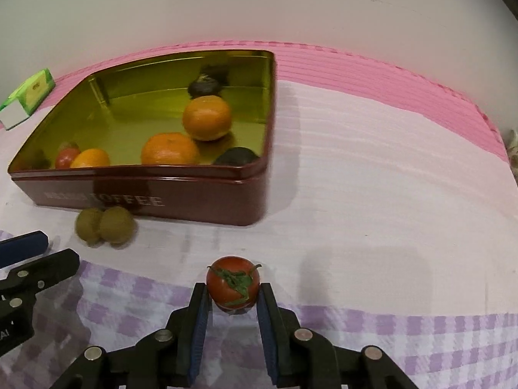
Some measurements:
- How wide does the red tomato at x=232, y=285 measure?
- The red tomato at x=232, y=285: about 2.6 centimeters.
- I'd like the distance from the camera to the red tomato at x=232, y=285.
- The depth is 10.7 centimeters.
